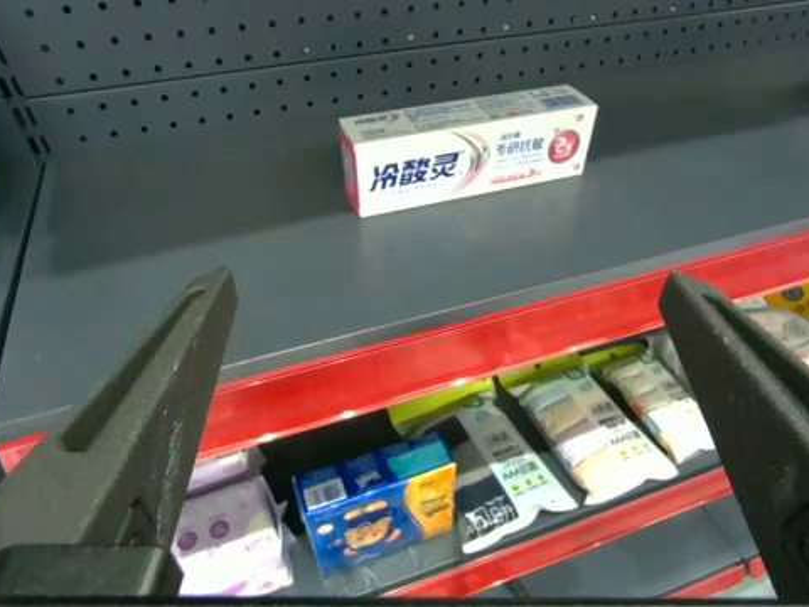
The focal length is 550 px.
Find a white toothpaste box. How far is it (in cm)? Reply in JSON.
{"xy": [466, 150], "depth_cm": 40.6}
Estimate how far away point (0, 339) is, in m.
0.341
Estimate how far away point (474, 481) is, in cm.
67.6
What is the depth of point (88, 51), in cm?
45.3
